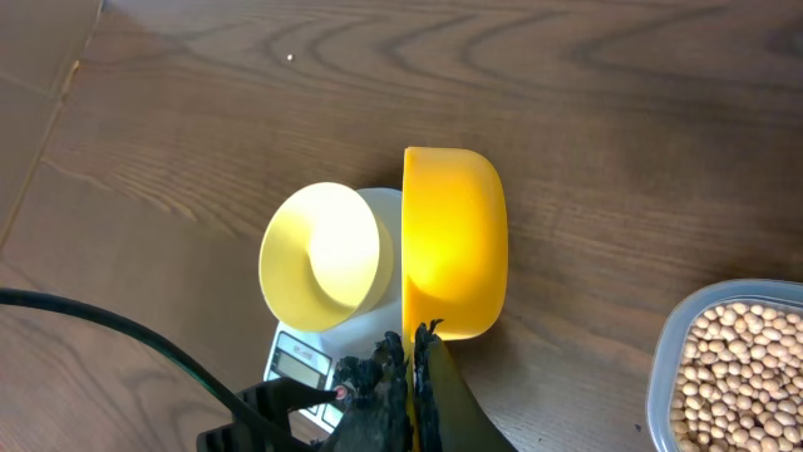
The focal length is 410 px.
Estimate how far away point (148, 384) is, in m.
0.491
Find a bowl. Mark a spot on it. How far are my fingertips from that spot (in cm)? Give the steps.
Where the fingertips would meet: at (396, 373), depth: about 9.5 cm
Bowl: at (328, 244), depth: about 35.8 cm
Ahead = object depth - fingertip depth = 35.8 - 9.5 = 26.3 cm
Right of the fingertips: about -6.1 cm
Down from the fingertips: about -1.7 cm
Total distance = sqrt(ahead^2 + right^2 + down^2) = sqrt(26.3^2 + (-6.1)^2 + (-1.7)^2) = 27.1 cm
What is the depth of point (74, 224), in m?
0.653
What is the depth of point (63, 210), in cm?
67.8
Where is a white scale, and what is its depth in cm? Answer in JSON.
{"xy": [305, 357], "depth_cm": 37.7}
